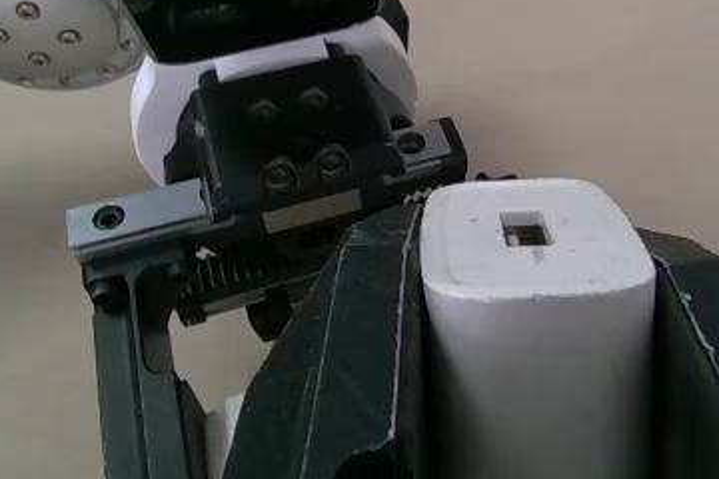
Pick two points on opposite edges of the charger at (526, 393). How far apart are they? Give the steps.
Actual size ≈ 1.8 cm
Edges: (448, 395), (646, 392)
Size in the image = √((646 − 448)² + (395 − 392)²) = 198 px
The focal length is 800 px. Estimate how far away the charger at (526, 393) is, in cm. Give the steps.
Distance from the camera = focal length × actual size / size in the image = 800 × 1.8 / 198 = 7.3 cm
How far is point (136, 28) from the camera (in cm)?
12.2
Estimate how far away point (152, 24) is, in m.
0.120
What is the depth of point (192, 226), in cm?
14.6
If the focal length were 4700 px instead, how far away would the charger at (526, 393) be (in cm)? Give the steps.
Distance from the camera = focal length × actual size / size in the image = 4700 × 1.8 / 198 = 42.7 cm
